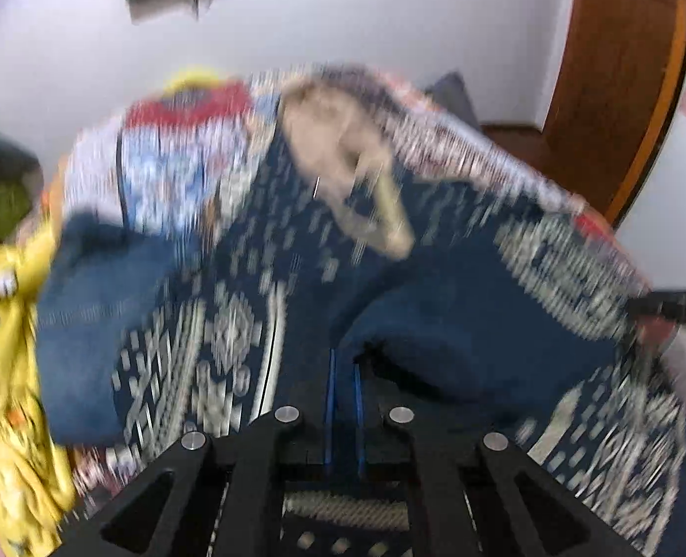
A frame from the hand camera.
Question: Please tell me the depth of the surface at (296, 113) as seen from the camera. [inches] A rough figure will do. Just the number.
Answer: 15

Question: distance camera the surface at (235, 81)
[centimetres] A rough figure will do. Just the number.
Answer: 50

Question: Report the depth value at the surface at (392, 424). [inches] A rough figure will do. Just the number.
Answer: 3

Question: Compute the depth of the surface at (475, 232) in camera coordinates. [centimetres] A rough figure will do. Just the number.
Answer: 23

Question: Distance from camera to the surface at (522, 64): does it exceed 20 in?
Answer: yep

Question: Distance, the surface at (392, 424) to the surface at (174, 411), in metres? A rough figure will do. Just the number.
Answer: 0.17

